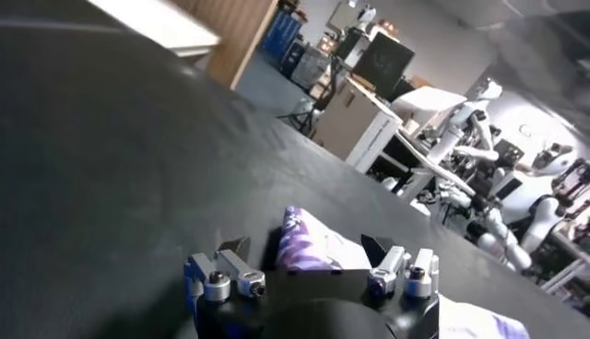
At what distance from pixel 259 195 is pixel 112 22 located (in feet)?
1.405

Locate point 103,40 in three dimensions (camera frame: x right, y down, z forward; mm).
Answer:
(-278, -189, 435)

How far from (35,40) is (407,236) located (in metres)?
0.555

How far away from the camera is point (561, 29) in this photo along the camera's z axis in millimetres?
5493

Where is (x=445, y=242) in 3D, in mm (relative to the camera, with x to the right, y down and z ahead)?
(289, 139, 579)

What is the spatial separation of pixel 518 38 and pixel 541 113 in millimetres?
1616

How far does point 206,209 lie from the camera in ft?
0.872

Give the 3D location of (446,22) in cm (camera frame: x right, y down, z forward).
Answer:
(314.6, -307.3, 624.8)

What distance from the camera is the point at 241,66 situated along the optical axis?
1.031 m

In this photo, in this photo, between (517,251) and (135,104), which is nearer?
(135,104)

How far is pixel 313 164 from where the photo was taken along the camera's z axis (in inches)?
20.19

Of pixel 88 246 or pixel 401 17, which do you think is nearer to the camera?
pixel 88 246

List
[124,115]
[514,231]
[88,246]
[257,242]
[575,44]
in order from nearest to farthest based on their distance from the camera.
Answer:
[88,246] → [257,242] → [124,115] → [514,231] → [575,44]

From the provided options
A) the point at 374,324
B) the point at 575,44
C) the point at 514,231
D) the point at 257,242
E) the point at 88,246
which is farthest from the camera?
the point at 575,44

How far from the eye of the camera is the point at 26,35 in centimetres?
32.7

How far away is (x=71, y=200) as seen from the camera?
0.196 metres

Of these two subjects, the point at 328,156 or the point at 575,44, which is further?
the point at 575,44

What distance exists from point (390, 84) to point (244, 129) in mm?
1935

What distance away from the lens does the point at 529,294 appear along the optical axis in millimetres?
621

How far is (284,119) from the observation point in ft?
12.484

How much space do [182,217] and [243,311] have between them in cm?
12.1

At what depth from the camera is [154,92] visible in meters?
0.392

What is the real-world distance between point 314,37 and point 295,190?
6.820 m
